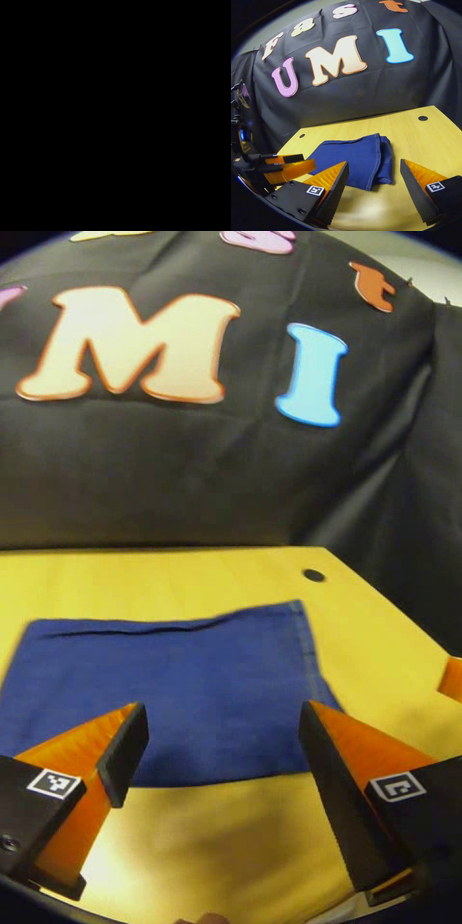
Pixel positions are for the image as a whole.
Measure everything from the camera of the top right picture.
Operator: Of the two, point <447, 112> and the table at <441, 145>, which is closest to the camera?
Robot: The table at <441, 145>
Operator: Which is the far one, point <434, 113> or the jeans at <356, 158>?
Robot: Point <434, 113>
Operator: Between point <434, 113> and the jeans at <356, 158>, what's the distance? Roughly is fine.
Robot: Approx. 51 centimetres
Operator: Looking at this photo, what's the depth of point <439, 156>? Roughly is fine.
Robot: Approx. 22 centimetres
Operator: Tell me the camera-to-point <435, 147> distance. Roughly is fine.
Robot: Approx. 26 centimetres
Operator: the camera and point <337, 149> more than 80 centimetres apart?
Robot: No
